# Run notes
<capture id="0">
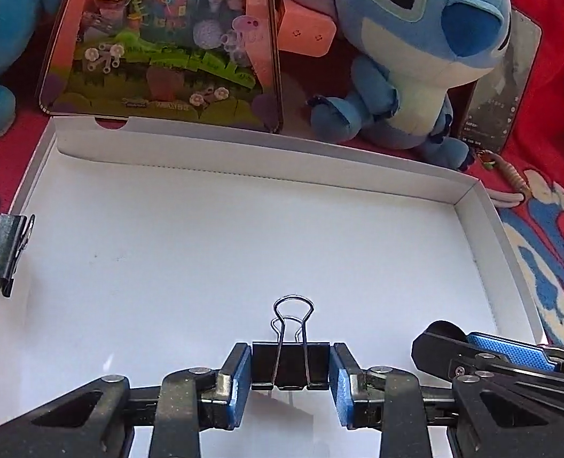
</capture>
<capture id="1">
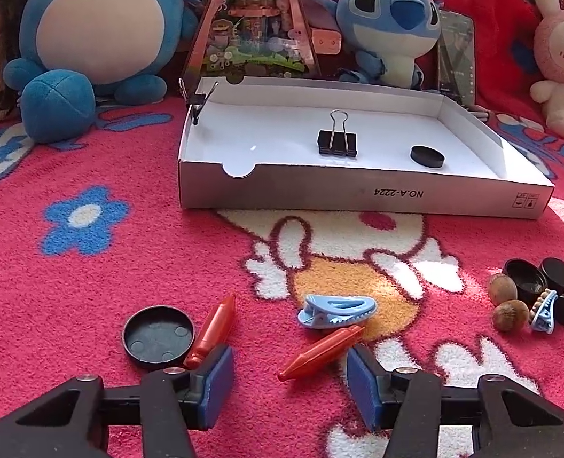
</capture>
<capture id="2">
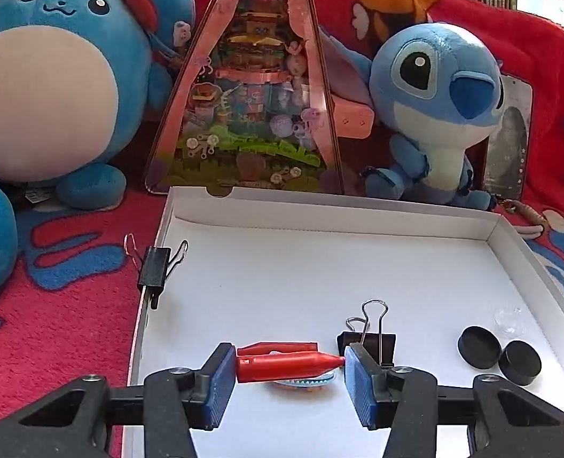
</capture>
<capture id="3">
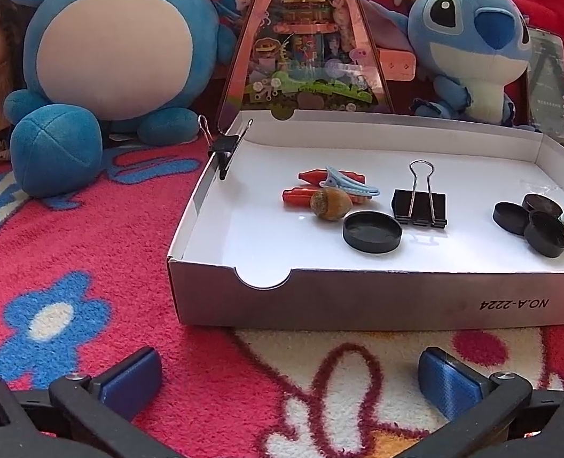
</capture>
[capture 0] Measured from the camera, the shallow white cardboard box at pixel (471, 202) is 28.2 centimeters away.
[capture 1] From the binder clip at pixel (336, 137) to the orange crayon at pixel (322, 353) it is 22.7 centimeters.
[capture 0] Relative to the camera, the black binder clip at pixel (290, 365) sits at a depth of 14.5 centimeters.
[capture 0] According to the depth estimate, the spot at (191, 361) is 17.3 centimeters from the camera.
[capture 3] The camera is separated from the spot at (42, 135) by 24.9 centimeters.
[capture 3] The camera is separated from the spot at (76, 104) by 32.0 centimeters.
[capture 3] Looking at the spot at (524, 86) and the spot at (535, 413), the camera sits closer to the spot at (535, 413).
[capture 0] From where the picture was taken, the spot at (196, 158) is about 23.5 centimeters away.
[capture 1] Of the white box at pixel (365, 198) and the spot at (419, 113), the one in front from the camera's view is the white box at pixel (365, 198).
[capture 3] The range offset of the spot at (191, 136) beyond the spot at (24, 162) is 12.9 centimeters.
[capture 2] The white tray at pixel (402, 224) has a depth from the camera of 33.2 centimeters.
